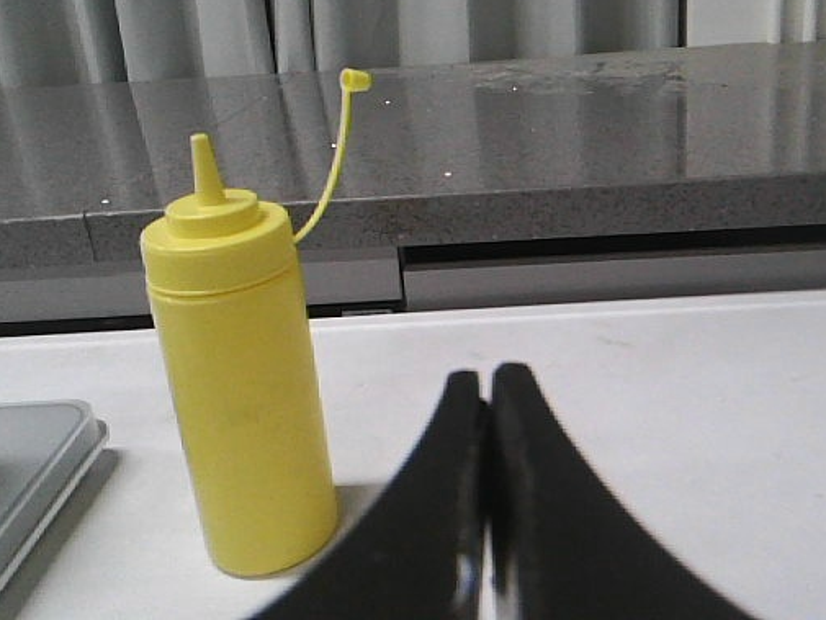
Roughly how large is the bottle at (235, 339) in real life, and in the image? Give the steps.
Actual span ~ 20.3 cm
Endpoints: (194, 135), (281, 568)
Span in the image = sqrt((281 - 194)**2 + (568 - 135)**2) = 442 px
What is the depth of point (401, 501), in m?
0.079
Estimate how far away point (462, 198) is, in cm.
58.3
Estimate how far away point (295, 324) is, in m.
0.356
